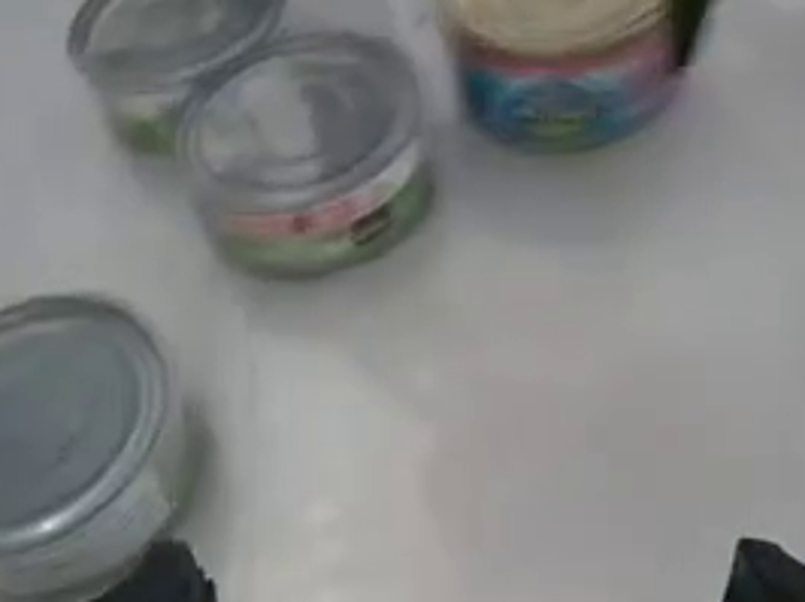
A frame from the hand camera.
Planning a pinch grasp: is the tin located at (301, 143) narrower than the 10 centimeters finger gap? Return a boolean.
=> true
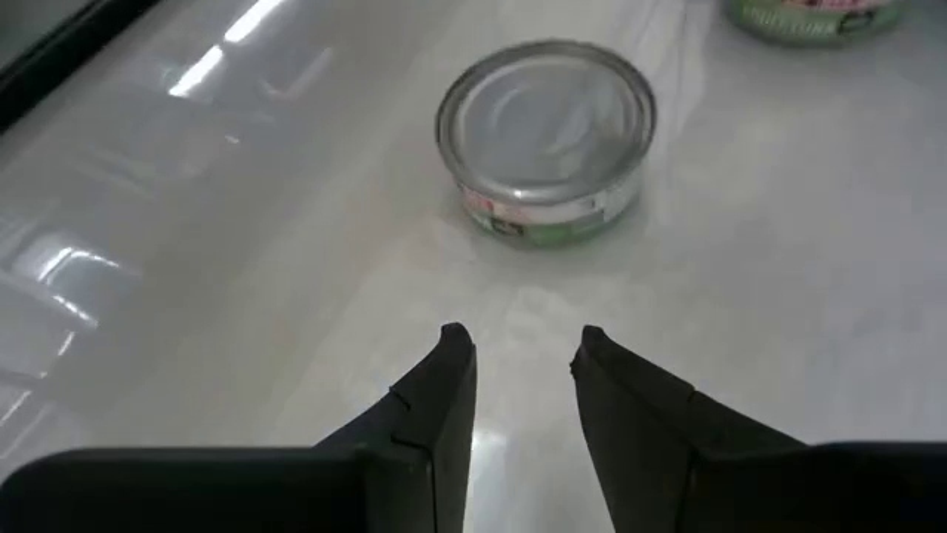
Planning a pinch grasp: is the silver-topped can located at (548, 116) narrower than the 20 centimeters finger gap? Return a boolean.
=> true
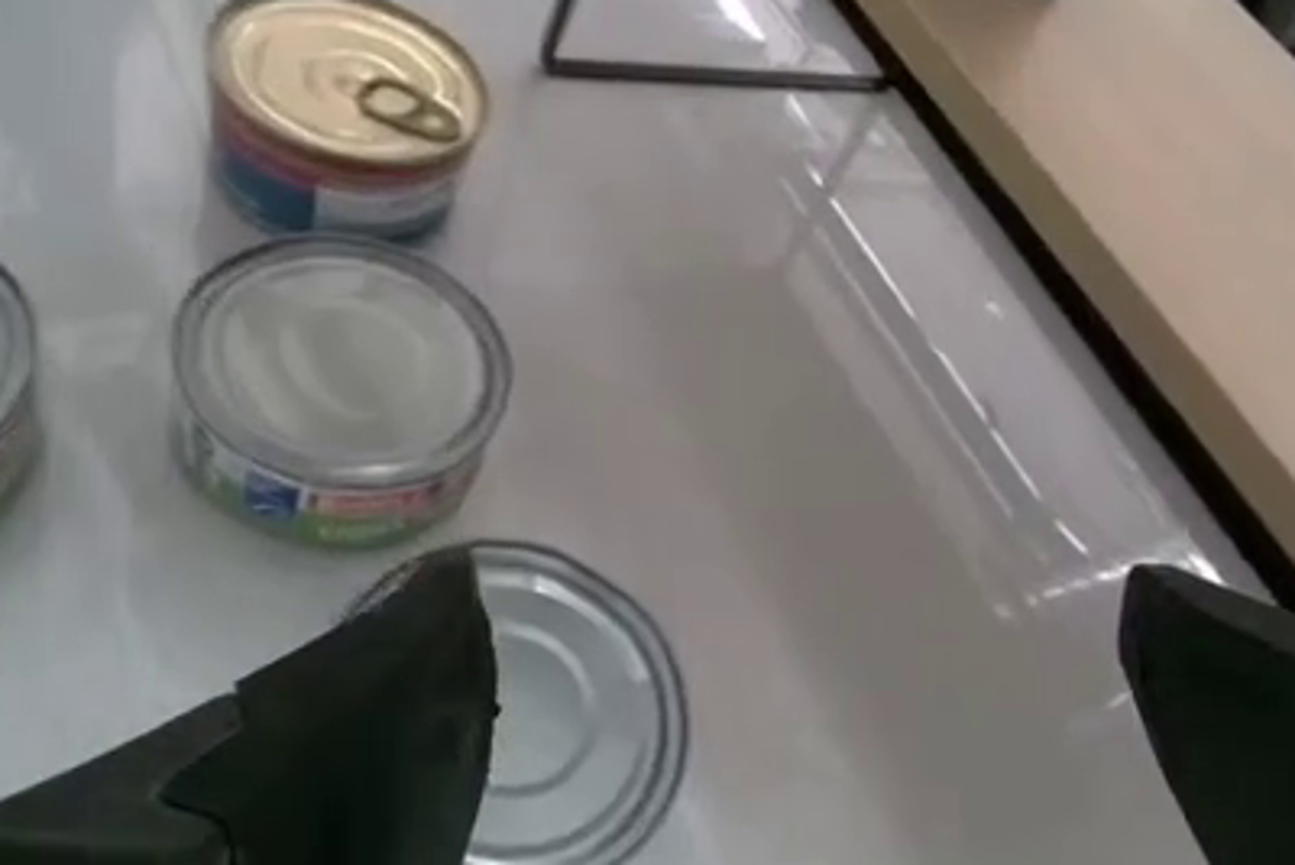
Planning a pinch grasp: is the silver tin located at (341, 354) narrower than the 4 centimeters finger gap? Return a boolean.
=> false
